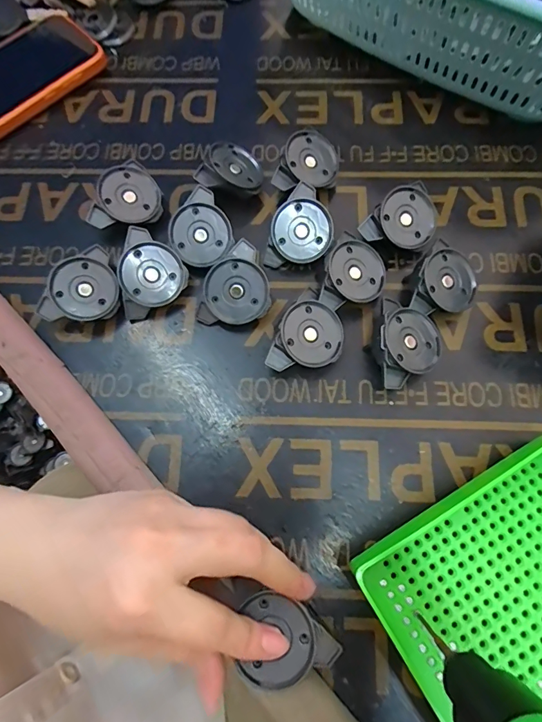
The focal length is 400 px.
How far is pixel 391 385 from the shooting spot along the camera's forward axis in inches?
9.93

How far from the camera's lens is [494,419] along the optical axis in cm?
25.9

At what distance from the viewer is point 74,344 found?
28.1 centimetres

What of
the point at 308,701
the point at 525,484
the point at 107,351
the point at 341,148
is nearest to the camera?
the point at 308,701

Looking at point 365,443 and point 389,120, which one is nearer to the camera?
point 365,443

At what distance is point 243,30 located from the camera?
1.207 feet

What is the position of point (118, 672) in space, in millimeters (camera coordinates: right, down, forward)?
(-106, 217, 281)

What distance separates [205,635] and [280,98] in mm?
384

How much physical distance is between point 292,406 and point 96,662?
22.1 cm

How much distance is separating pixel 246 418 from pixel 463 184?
0.24 metres

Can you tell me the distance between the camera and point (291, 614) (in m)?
0.20

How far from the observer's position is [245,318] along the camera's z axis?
0.27 meters

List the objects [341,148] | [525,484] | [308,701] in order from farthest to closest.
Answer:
1. [341,148]
2. [525,484]
3. [308,701]

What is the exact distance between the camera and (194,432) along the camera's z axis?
0.26m

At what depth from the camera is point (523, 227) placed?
0.990ft

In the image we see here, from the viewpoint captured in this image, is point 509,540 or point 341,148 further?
point 341,148

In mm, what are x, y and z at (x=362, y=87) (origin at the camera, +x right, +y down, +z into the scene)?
(77, -232, 343)

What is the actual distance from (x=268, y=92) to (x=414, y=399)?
284 mm

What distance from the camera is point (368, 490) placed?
24.8 cm

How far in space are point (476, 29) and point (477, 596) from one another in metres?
0.35

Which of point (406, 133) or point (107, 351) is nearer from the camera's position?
point (107, 351)

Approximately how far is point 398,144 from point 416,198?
7.6cm

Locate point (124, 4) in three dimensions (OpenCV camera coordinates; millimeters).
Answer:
(-140, -340, 386)
